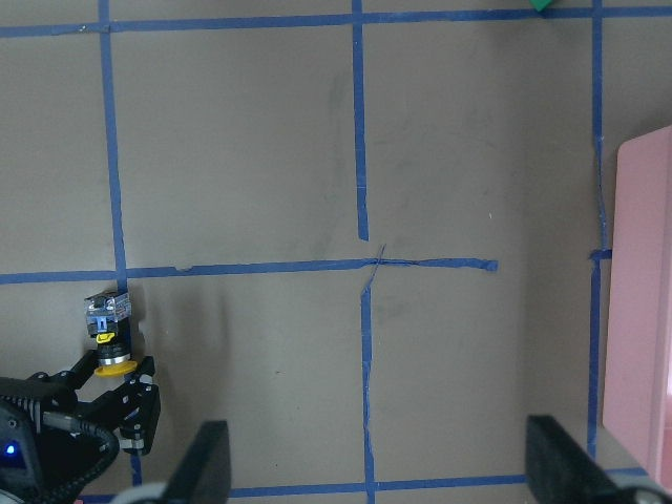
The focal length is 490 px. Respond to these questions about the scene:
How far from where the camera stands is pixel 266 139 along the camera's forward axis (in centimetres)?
47.7

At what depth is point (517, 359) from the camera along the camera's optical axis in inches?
19.75

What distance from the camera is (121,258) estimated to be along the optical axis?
485mm

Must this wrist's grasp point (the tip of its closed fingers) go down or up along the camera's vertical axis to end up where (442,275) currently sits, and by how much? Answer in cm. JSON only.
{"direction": "up", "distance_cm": 3.6}

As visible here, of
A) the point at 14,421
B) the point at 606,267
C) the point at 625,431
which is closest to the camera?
the point at 14,421

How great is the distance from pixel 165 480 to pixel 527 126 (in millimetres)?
515

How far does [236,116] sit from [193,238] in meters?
0.128

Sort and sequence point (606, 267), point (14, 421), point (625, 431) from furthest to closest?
point (606, 267) > point (625, 431) > point (14, 421)

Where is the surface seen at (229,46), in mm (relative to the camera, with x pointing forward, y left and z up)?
(469, 104, 199)

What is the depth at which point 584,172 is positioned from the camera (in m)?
0.487

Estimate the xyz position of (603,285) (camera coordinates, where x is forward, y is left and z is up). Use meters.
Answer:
(0.497, -0.271, -0.032)

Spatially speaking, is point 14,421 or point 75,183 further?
point 75,183

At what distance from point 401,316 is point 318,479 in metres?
0.192

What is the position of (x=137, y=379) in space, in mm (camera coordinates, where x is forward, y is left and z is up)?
(456, 188, -118)

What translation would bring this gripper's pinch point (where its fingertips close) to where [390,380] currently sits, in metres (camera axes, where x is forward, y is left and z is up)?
(0.340, -0.042, -0.073)

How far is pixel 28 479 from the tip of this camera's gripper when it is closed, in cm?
29.2

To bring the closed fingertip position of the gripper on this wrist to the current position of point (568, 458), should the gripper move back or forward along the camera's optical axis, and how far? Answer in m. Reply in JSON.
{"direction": "back", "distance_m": 0.041}

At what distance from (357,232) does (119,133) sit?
252 millimetres

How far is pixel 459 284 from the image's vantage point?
49.4 centimetres

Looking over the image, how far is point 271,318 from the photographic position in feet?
1.616

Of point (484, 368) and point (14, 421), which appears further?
point (484, 368)

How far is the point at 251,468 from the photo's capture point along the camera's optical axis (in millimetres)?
505

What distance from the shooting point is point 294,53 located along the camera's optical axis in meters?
0.471

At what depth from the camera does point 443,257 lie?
1.612 ft

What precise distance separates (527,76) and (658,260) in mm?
210

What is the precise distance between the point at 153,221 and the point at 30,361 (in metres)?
0.192
